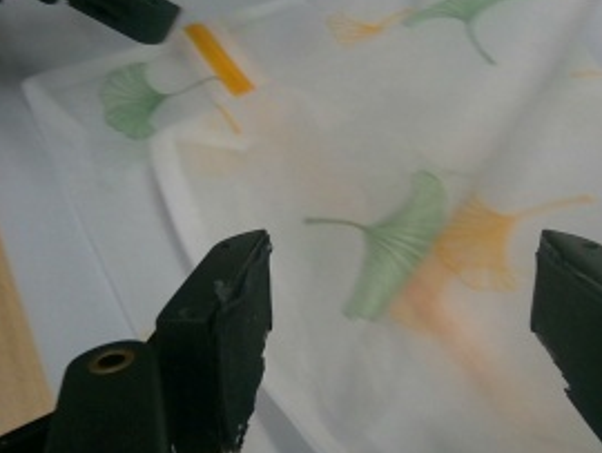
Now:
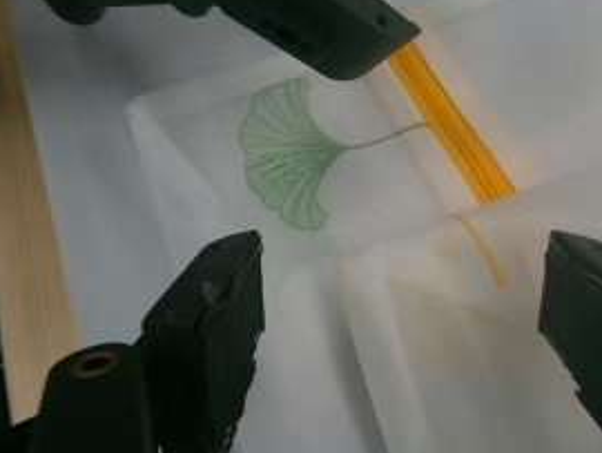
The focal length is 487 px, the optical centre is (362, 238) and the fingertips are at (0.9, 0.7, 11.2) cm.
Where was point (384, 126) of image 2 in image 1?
[192, 81]
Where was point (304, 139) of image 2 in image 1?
[141, 95]
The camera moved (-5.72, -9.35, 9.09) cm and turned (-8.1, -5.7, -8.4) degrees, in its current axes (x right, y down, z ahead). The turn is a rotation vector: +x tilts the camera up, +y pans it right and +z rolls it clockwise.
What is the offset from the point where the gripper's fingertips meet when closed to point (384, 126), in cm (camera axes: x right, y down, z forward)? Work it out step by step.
In image 1: (192, 81)
Lens distortion: small
Corrected for the turn = (192, 81) rotated by (8.1, 5.7, 8.4) degrees = (266, -14)
Parallax in y = -14 − 126 = -140 px
Pixels from centre = -14 − 238 = -252 px
Depth = (focal length × move down − pixels from centre × move ahead) ÷ parallax = (487 × (-9.35) − (-252) × 9.09) ÷ (-140) = (-4553.45 − (-2290.68)) ÷ (-140) = -2262.77 ÷ (-140) = 16.2 cm
Right of the camera = (x − centre x) × depth ÷ focal length = (384 − 362) × 16.2 ÷ 487 = 0.7 cm
Down from the camera = (y − centre y) × depth ÷ focal length = (126 − 238) × 16.2 ÷ 487 = -3.7 cm
Offset = (right, down, depth) − fingertips = (0.7, -3.7, 16.2) − (0.9, 0.7, 11.2) = (-0.2, -4.4, 5.0) cm
If I closed now, would that point be between the fingertips? no
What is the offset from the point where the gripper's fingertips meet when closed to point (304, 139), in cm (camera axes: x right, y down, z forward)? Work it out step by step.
In image 1: (141, 95)
Lens distortion: small
Corrected for the turn = (141, 95) rotated by (8.1, 5.7, 8.4) degrees = (215, -5)
Parallax in y = -5 − 139 = -144 px
Pixels from centre = -5 − 238 = -243 px
Depth = (focal length × move down − pixels from centre × move ahead) ÷ parallax = (487 × (-9.35) − (-243) × 9.09) ÷ (-144) = (-4553.45 − (-2208.87)) ÷ (-144) = -2344.58 ÷ (-144) = 16.3 cm
Right of the camera = (x − centre x) × depth ÷ focal length = (304 − 362) × 16.3 ÷ 487 = -1.9 cm
Down from the camera = (y − centre y) × depth ÷ focal length = (139 − 238) × 16.3 ÷ 487 = -3.3 cm
Offset = (right, down, depth) − fingertips = (-1.9, -3.3, 16.3) − (0.9, 0.7, 11.2) = (-2.8, -4.0, 5.1) cm
If I closed now, would that point be between the fingertips? no
